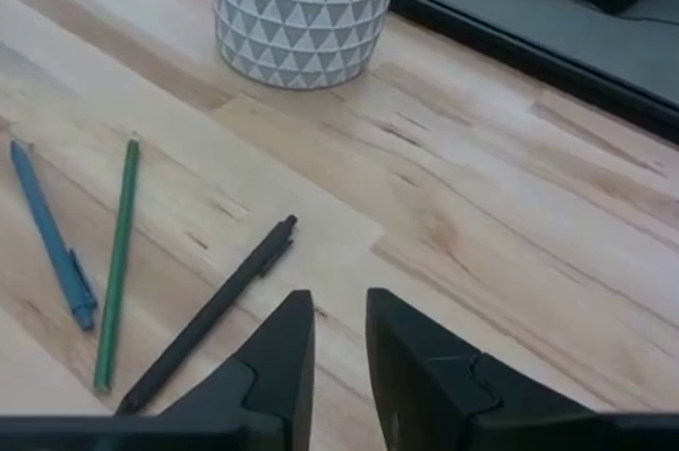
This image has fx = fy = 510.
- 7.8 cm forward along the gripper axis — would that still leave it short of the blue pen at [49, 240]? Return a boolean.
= True
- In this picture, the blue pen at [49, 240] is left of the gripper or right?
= left
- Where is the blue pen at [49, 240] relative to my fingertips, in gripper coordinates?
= 14.3 cm to the left; 5.4 cm down; 16.1 cm forward
